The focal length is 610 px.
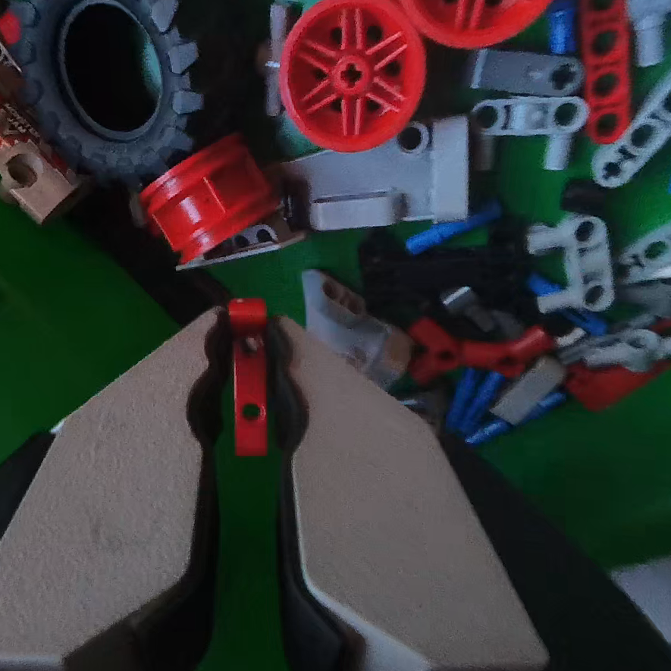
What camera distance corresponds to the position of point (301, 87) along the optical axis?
0.458 feet

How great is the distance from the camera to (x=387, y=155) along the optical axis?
157 millimetres

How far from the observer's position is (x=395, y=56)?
0.13 metres

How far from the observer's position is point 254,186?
152 millimetres

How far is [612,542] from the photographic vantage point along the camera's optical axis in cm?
14.4

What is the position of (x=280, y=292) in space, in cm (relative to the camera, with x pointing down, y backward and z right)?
(-1.3, -18.4, -1.8)

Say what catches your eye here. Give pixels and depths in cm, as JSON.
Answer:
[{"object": "thin red liftarm", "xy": [247, 377], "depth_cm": 13.1}]

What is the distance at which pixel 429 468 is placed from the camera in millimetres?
90

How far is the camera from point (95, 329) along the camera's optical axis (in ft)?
0.52

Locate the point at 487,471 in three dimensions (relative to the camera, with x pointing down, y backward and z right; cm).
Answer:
(2.0, -9.1, 2.1)

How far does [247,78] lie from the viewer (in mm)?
148
